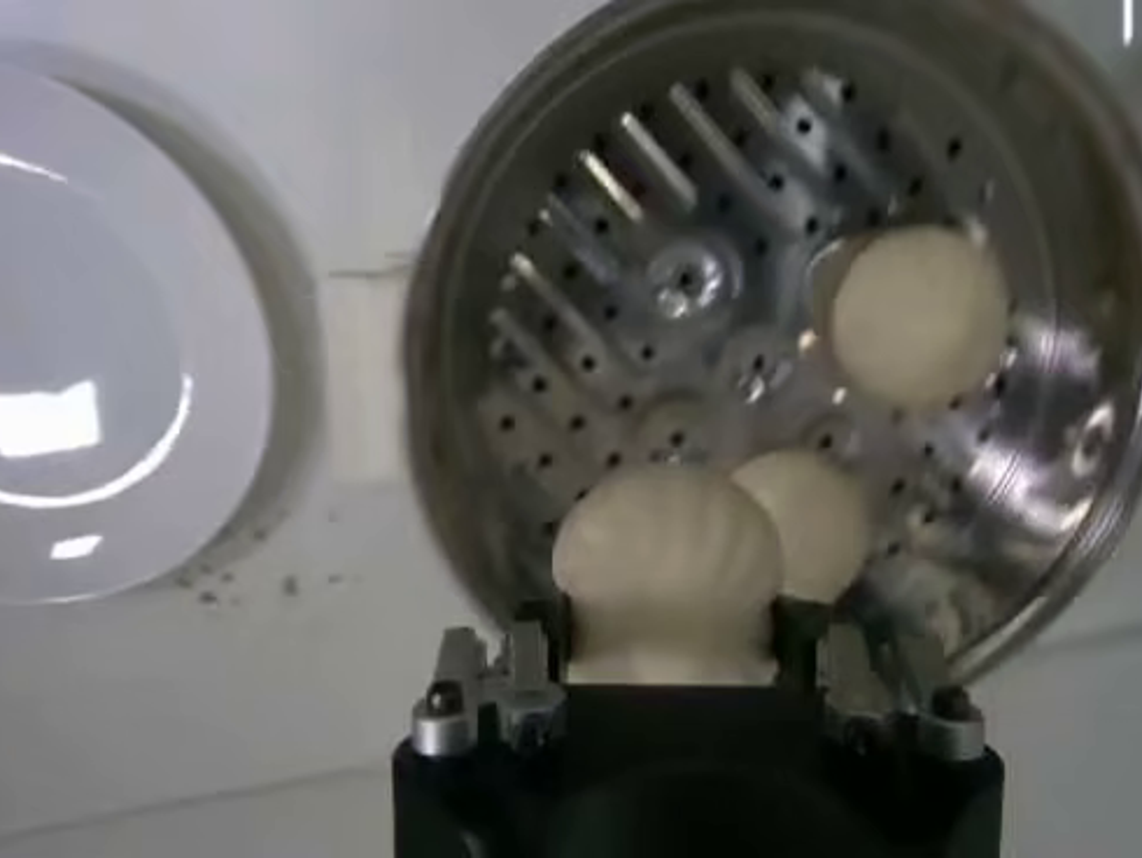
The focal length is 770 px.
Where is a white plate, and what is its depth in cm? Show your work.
Location: (64, 269)
Endpoints: (78, 94), (78, 598)
Apparent size = 598 - 94 = 504 px
Physical size ≈ 31.1 cm
Depth = focal length × physical size / apparent size = 770 × 31.1 / 504 = 47.5 cm
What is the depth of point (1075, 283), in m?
0.324
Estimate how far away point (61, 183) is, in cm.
43.1
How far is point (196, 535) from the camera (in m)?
0.489
